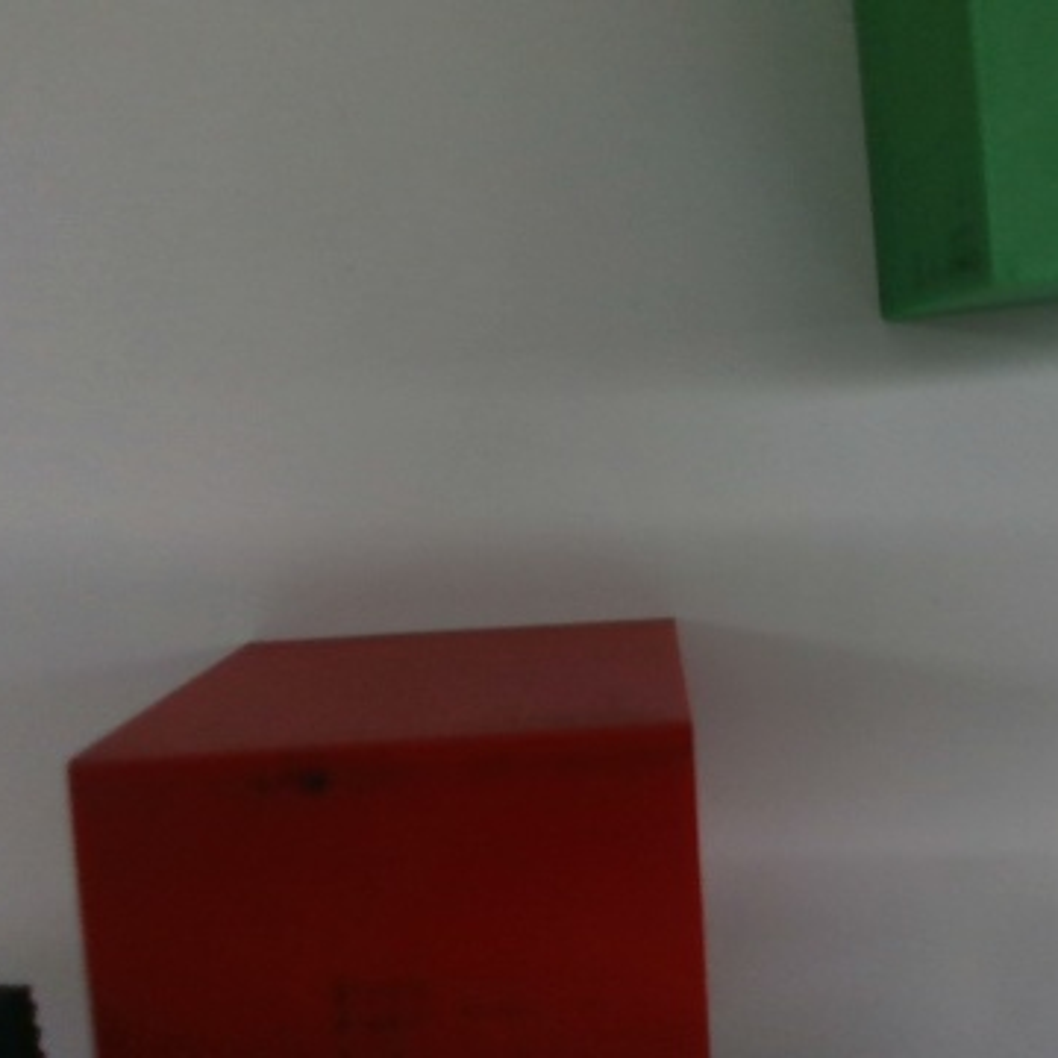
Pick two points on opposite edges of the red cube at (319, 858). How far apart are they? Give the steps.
Actual size ≈ 5.2 cm
Endpoints: (77, 873), (699, 837)
Size in pixels = √((699 - 77)² + (873 - 837)²) = 623 px
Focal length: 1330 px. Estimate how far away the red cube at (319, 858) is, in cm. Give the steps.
Distance = focal length × actual size / size in pixels = 1330 × 5.2 / 623 = 11.1 cm
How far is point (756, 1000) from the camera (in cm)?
17.4
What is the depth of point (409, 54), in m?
0.154
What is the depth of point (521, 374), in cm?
16.0
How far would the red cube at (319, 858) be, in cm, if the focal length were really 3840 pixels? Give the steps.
Distance = focal length × actual size / size in pixels = 3840 × 5.2 / 623 = 32.1 cm
